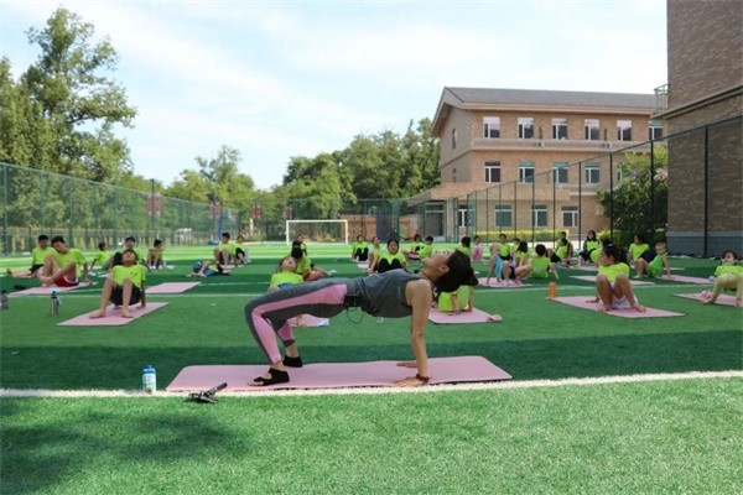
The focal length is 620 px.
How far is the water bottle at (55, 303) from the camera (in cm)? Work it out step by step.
Edges: (55, 290), (55, 316)
True span ≈ 33.0 cm
Span in the image = 316 - 290 = 26 px
Distance = focal length · true span / span in the image = 620 · 33.0 / 26 = 786.9 cm
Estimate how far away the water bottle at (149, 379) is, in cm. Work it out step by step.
Edges: (149, 364), (150, 393)
True span ≈ 19.7 cm
Span in the image = √((150 - 149)² + (393 - 364)²) = 29 px
Distance = focal length · true span / span in the image = 620 · 19.7 / 29 = 421.2 cm
